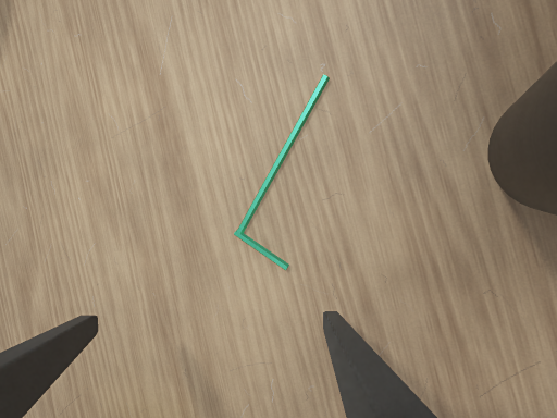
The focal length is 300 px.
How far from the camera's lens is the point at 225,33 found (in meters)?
0.14

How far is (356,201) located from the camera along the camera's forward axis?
12.8 centimetres

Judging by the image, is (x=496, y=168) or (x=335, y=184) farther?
(x=335, y=184)

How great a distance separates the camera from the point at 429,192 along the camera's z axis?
119mm

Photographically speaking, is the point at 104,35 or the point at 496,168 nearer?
the point at 496,168

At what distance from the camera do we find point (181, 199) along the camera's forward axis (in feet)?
0.51

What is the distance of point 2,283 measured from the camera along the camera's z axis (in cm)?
19.7

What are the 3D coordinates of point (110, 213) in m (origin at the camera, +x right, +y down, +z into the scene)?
(-0.095, 0.003, 0.168)

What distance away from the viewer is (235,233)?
14.2 cm

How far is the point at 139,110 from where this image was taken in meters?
0.16

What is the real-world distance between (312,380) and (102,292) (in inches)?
4.96

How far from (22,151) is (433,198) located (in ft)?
0.77

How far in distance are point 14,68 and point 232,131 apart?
156mm

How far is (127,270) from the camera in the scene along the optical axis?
0.545 ft

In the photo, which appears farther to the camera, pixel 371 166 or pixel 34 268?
pixel 34 268

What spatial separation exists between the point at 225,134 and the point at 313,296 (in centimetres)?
8.7

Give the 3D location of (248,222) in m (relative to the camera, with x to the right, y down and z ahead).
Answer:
(-0.014, 0.006, 0.141)

